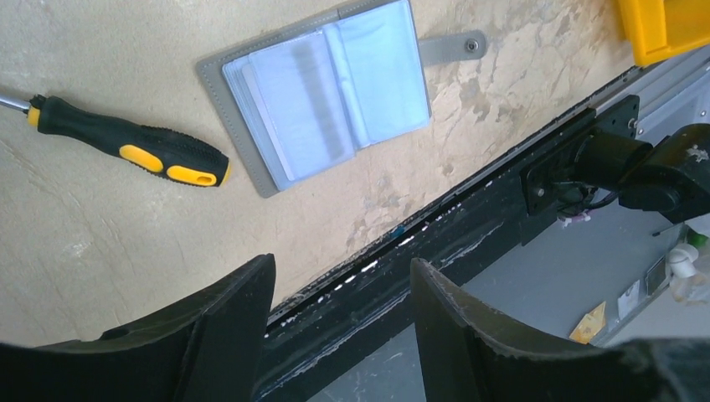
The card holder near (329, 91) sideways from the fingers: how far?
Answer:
Left: 1.4 cm
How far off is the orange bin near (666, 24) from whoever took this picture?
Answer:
36.6 cm
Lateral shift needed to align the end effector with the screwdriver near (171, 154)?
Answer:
Left: 10.3 cm
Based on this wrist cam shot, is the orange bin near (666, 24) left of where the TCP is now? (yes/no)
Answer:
No
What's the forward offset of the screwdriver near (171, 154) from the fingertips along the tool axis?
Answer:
8.1 cm
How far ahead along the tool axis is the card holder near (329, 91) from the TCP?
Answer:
14.8 cm
